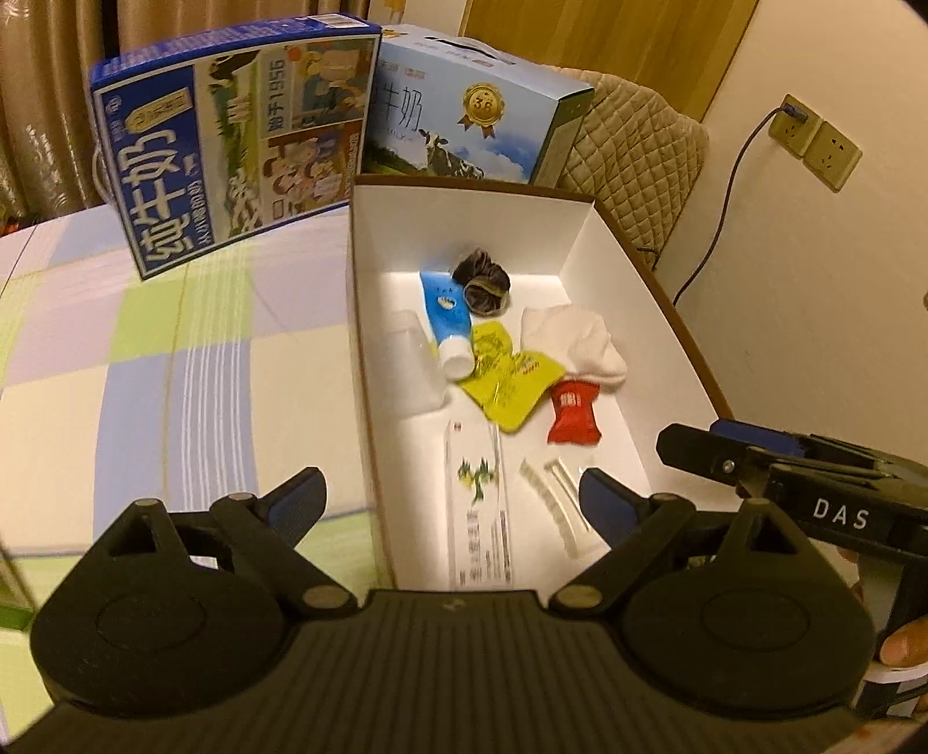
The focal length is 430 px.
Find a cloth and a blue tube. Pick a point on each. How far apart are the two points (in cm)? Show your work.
Cloth: at (568, 333), depth ≈ 39.0 cm
Blue tube: at (449, 318), depth ≈ 39.1 cm
Gap in the image plane ≈ 11.0 cm
Depth gap = 39.1 − 39.0 = 0.1 cm
Distance = √(gap in the image plane² + depth gap²) = √(11.0² + 0.1²) = 11.0 cm
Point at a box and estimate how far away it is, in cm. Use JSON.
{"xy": [230, 134], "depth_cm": 32.2}
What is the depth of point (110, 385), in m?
0.298
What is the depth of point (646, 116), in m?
0.563
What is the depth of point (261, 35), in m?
0.270
